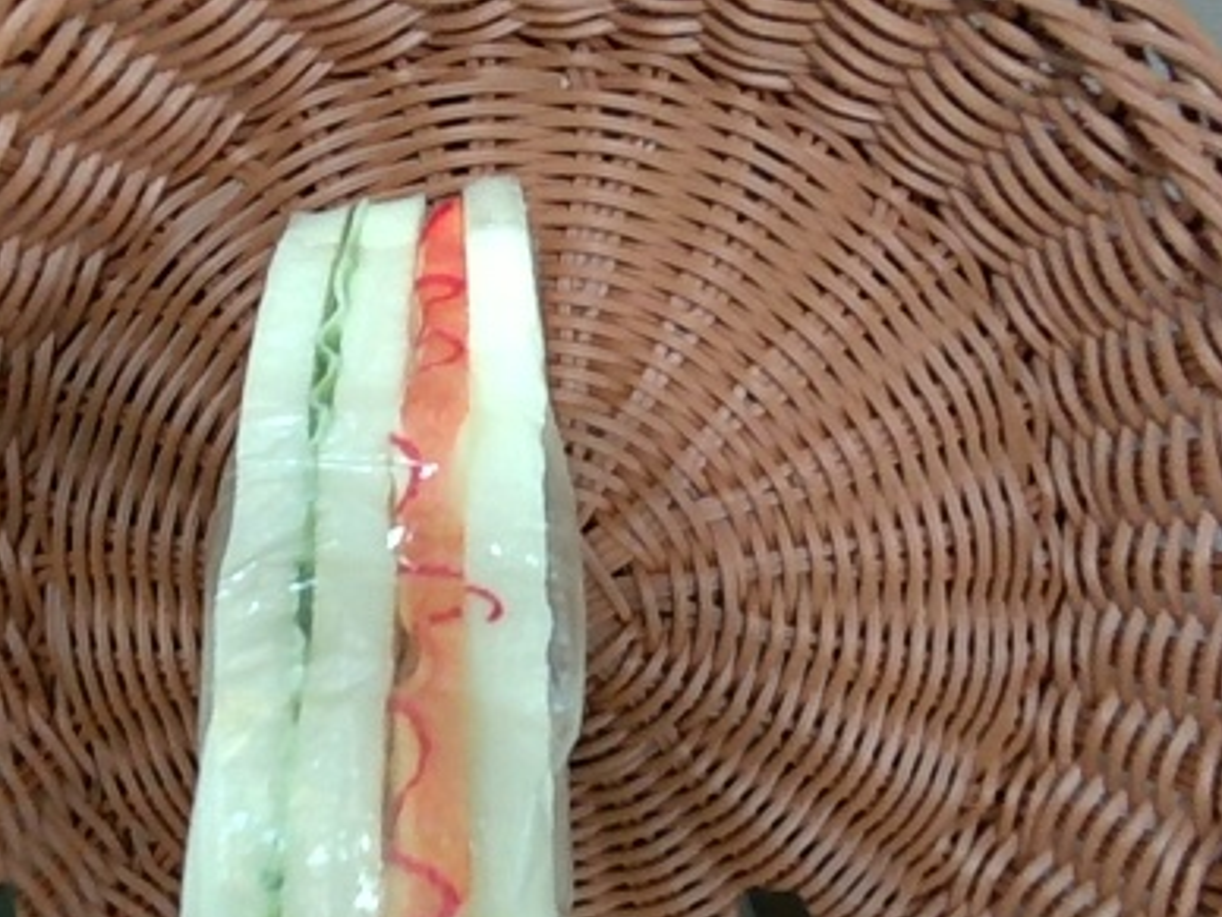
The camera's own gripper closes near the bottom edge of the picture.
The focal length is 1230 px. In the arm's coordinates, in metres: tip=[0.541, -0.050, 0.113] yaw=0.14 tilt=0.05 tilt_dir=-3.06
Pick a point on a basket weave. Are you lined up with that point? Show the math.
Basket weave: at (946, 534)
Going straight down, the gripper lands at: (387, 908)
Offset right in the picture: about 0.105 m
Offset up in the picture: about 0.033 m
Picture right, in the arm's axes = (cos(yaw), sin(yaw)) = (cos(0.14), sin(0.14)) = (0.990, 0.140)
Picture up, in the arm's axes = (-sin(yaw), cos(yaw)) = (-0.140, 0.990)
Move = offset right * picture right + offset up * picture up = 0.105 * (0.990, 0.140) + 0.033 * (-0.140, 0.990) = (0.099, 0.047) m
Goal = tip + move = (0.541, -0.050) + (0.099, 0.047) = (0.640, -0.003) m
Distance to move = sqrt(0.099^2 + 0.047^2) = 0.110 m
Lined up (within 0.02 m)? 0.110 >= 0.02, so no
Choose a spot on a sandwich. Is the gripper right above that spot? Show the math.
Sandwich: at (379, 691)
Going straight down, the gripper lands at: (387, 908)
Offset right in the picture: about -0.001 m
Offset up in the picture: about 0.027 m
Picture right, in the arm's axes = (cos(yaw), sin(yaw)) = (cos(0.14), sin(0.14)) = (0.990, 0.140)
Picture up, in the arm's axes = (-sin(yaw), cos(yaw)) = (-0.140, 0.990)
Move = offset right * picture right + offset up * picture up = -0.001 * (0.990, 0.140) + 0.027 * (-0.140, 0.990) = (-0.005, 0.027) m
Goal = tip + move = (0.541, -0.050) + (-0.005, 0.027) = (0.536, -0.023) m
Distance to move = sqrt((-0.005)^2 + 0.027^2) = 0.027 m
Lined up (within 0.02 m)? 0.027 >= 0.02, so no
